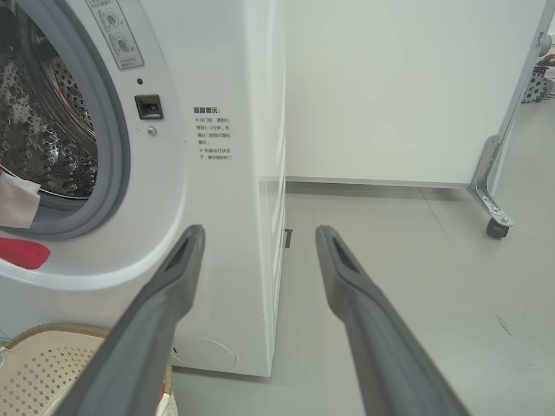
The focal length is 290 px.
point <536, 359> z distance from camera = 51.9 centimeters
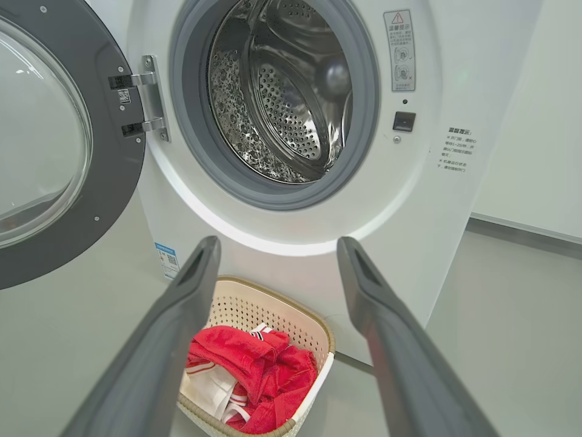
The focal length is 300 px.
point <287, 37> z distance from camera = 66.8 centimeters
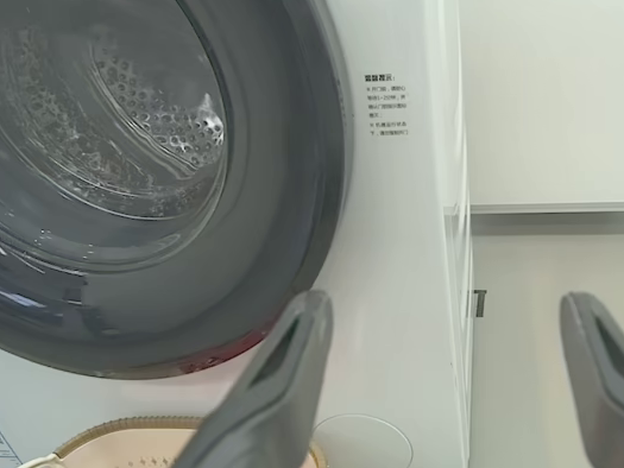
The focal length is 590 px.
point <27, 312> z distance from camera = 53.9 centimeters
